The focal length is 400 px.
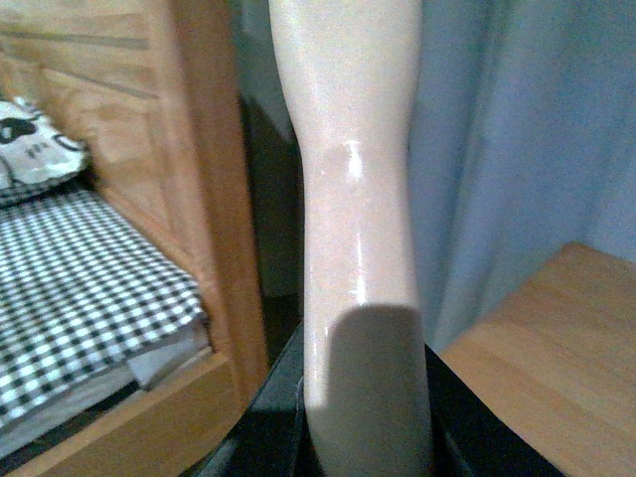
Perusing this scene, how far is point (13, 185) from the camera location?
701 mm

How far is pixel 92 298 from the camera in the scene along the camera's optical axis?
0.487 meters

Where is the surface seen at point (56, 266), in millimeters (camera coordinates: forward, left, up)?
(552, 369, -33)

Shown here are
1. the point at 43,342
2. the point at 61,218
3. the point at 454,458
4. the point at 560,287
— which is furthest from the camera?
the point at 61,218

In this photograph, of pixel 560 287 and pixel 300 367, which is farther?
pixel 560 287

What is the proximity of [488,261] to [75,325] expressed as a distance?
60.8 cm

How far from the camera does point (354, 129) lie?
0.266 ft

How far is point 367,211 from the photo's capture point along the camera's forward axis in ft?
0.245

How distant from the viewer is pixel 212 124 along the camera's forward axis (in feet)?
1.255

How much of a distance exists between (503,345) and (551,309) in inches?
4.03

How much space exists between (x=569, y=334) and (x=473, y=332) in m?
0.110

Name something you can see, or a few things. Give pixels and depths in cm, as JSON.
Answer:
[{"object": "pale handle", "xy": [348, 149], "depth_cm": 8.0}]

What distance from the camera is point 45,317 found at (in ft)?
1.508

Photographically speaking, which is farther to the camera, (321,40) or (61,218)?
(61,218)

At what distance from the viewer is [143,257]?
56.5 centimetres

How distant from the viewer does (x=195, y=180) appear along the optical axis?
1.330 feet

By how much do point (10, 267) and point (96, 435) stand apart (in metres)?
0.294

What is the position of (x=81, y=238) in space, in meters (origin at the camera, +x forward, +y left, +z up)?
(0.615, 0.370, 0.006)
